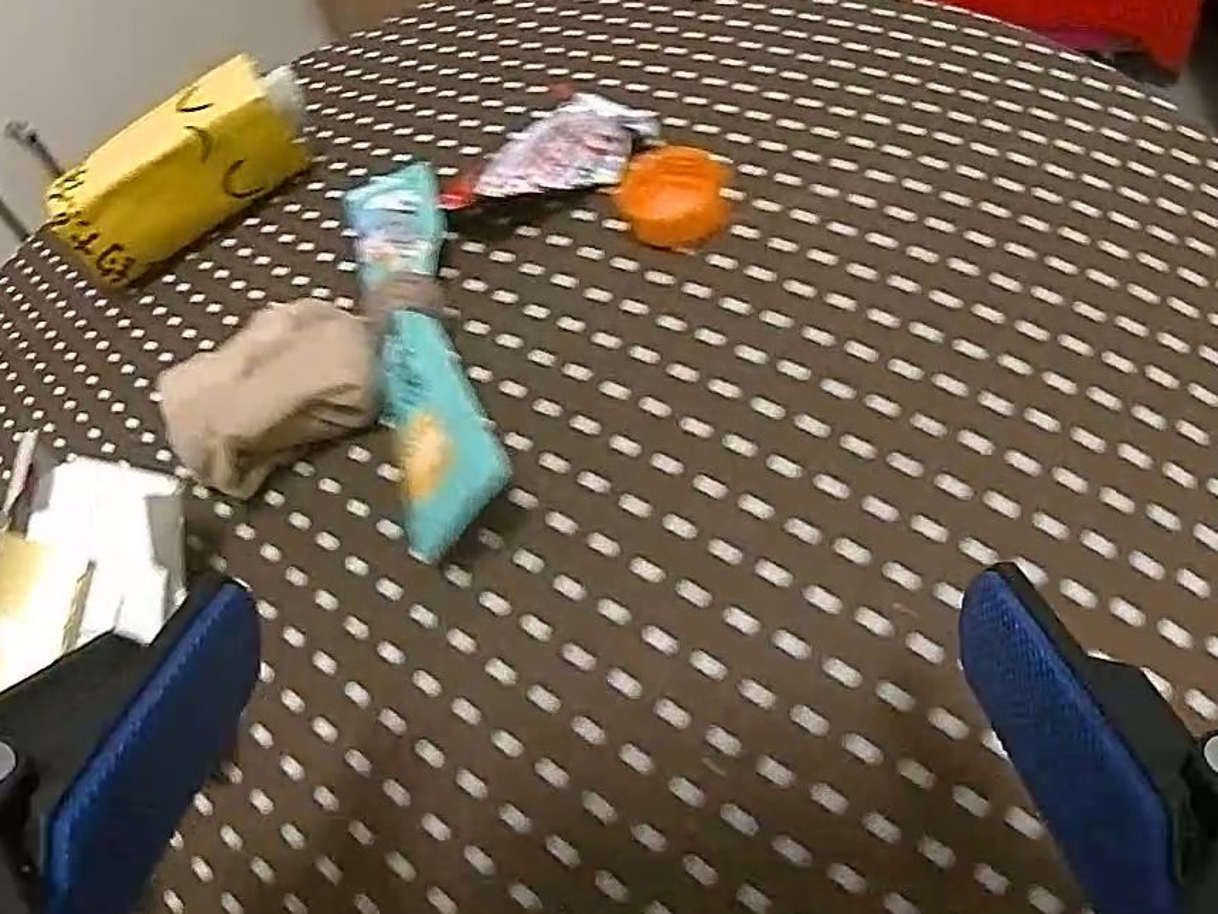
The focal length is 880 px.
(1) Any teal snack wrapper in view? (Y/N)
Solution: Y.
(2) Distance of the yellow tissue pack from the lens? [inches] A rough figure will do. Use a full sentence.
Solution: The camera's distance to the yellow tissue pack comes out to 11 in.
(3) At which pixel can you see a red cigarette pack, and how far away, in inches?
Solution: I don't see the red cigarette pack anywhere in the frame.
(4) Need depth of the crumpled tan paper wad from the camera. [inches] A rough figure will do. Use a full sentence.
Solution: The camera is separated from the crumpled tan paper wad by 8 in.
